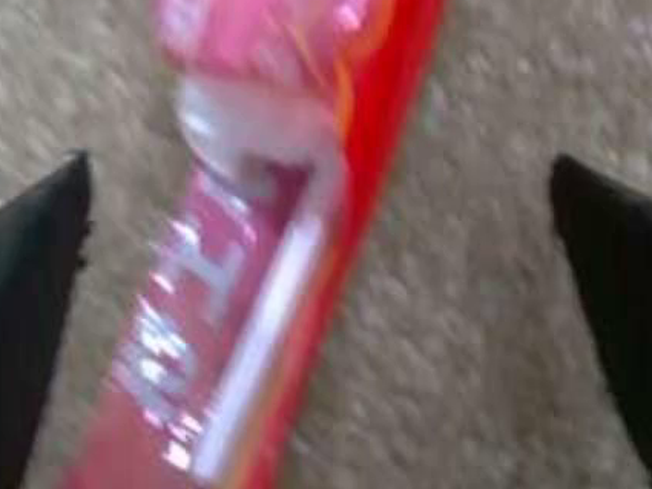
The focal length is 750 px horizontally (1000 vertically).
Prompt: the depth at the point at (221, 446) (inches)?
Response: 4.4in

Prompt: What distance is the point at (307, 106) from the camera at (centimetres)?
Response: 11.3cm

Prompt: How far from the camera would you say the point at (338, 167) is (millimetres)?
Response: 114mm

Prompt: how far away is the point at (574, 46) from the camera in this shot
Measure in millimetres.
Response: 145mm

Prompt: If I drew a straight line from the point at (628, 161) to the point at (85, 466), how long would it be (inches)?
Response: 4.0in

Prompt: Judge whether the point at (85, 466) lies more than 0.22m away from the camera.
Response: no

